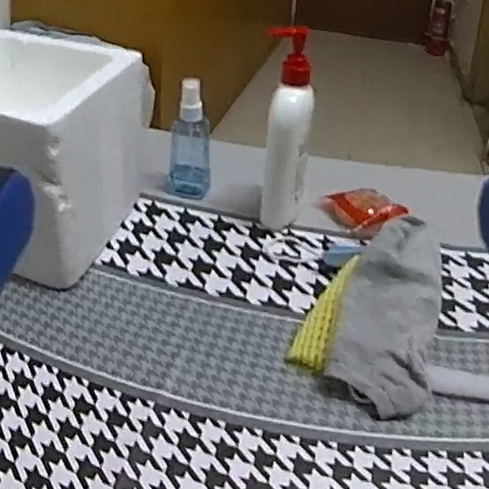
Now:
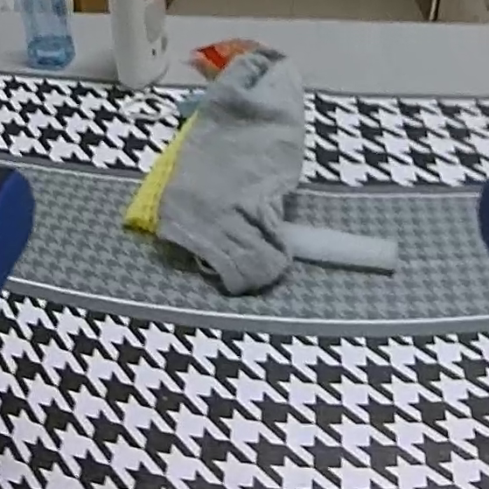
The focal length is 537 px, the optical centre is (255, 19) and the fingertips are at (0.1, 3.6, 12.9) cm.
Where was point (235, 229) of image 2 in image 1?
[389, 369]
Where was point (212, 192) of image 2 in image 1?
[370, 340]
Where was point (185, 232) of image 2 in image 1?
[350, 371]
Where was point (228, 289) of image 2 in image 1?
[380, 415]
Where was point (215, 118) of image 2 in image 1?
[369, 276]
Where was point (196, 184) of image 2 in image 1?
[357, 332]
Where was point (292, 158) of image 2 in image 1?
[431, 313]
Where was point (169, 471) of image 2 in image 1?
out of view
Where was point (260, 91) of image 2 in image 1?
[407, 255]
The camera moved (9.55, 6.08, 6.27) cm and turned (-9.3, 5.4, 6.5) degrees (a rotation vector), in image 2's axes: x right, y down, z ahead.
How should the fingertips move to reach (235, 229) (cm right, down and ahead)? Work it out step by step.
Match in image 1: (389, 369)
Lens distortion: too large to triangulate
Estimated depth ~ 28.1 cm
Right of the camera ~ -1.1 cm
Down from the camera ~ 11.6 cm
Offset = (right, down, depth) - fingertips = (-1.1, 11.6, 28.1) - (0.1, 3.6, 12.9) = (-1.2, 8.0, 15.2) cm
Between the fingers? no
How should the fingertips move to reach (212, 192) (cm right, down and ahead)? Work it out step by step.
Match in image 1: (370, 340)
Lens distortion: too large to triangulate
Estimated depth ~ 29.7 cm
Right of the camera ~ -2.5 cm
Down from the camera ~ 10.0 cm
Offset = (right, down, depth) - fingertips = (-2.5, 10.0, 29.7) - (0.1, 3.6, 12.9) = (-2.6, 6.4, 16.8) cm
Between the fingers? no
